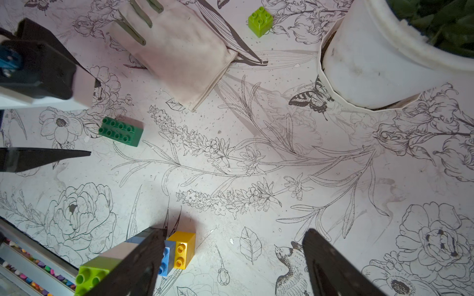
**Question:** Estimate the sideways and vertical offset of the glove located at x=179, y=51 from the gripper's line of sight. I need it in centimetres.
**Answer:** 10.1 cm to the left and 9.5 cm up

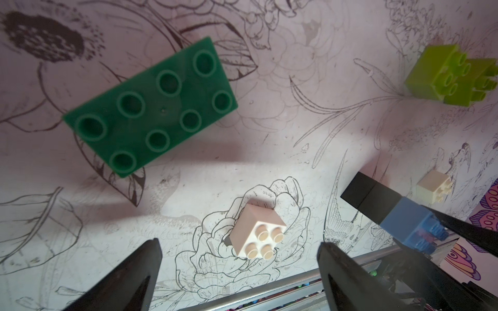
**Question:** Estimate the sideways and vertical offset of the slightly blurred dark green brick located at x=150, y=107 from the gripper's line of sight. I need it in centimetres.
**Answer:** 3.6 cm to the left and 7.1 cm up

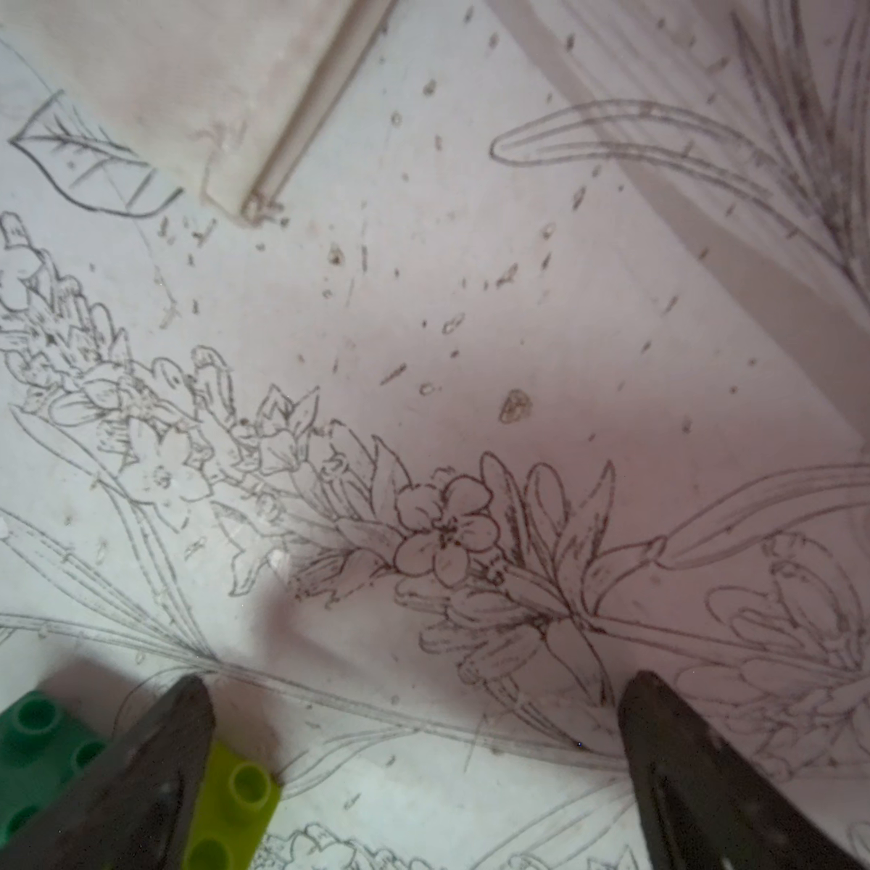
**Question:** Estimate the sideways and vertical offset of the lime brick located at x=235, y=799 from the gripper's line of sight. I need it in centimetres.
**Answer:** 4.0 cm to the left and 2.8 cm down

